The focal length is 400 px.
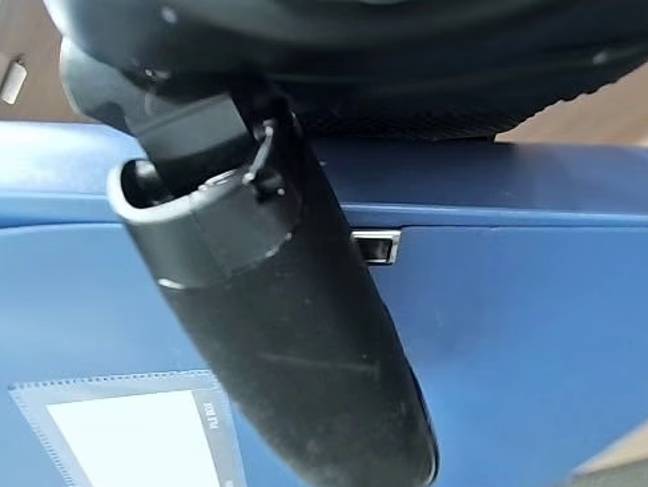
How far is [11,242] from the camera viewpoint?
85 mm

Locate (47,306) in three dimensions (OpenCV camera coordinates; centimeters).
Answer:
(-6.2, 1.4, 9.6)

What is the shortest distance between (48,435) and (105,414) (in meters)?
0.02

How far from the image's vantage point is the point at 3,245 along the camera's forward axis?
85mm

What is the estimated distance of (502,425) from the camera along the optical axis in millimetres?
138

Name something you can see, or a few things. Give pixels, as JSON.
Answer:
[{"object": "label pocket", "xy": [133, 447]}]

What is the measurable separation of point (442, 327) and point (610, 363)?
0.195 feet

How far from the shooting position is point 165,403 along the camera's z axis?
12.2cm

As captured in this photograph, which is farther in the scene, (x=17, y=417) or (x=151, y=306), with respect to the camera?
(x=17, y=417)

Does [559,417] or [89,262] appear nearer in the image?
[89,262]

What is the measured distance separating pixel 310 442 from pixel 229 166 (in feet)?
0.16

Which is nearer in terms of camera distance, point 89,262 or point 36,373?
point 89,262

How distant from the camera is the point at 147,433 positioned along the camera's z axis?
0.426 feet

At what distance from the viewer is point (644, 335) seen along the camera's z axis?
0.354 ft

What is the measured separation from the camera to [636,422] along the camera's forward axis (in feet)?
0.45

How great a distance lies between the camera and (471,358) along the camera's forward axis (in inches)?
4.42

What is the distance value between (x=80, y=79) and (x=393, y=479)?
8.5 cm

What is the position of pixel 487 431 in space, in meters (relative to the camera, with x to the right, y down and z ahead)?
(0.060, 0.069, 0.141)
